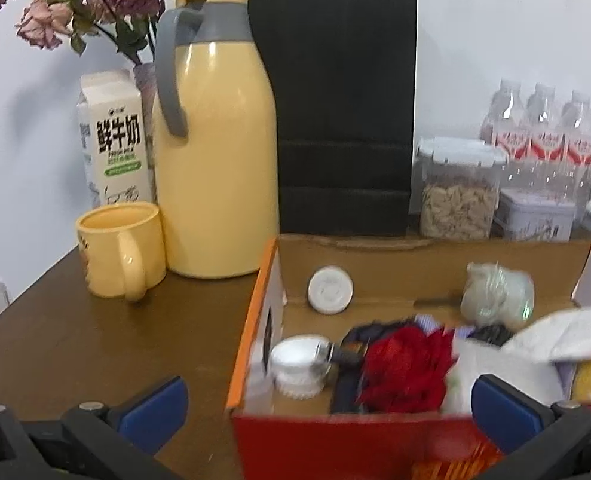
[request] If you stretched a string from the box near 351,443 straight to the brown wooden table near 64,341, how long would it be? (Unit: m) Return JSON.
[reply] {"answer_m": 0.300}
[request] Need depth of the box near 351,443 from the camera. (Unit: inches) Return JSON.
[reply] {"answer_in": 7.4}
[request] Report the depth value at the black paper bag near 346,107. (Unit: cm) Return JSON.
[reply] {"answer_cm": 54.4}
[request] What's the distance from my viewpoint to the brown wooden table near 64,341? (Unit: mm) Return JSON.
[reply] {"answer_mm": 368}
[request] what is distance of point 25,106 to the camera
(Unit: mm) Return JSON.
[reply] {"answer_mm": 684}
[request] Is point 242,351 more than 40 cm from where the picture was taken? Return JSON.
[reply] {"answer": false}
